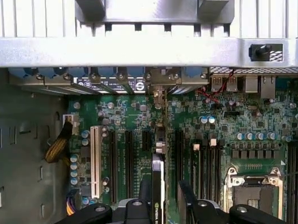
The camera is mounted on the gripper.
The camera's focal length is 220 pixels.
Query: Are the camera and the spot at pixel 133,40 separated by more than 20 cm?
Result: no
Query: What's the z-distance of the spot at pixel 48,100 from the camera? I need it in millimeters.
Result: 238 mm
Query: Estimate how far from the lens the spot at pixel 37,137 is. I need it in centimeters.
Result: 21.2 cm
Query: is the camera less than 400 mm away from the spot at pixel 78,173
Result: yes
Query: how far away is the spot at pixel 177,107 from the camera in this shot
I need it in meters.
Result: 0.277 m
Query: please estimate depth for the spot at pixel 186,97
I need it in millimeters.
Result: 277 mm
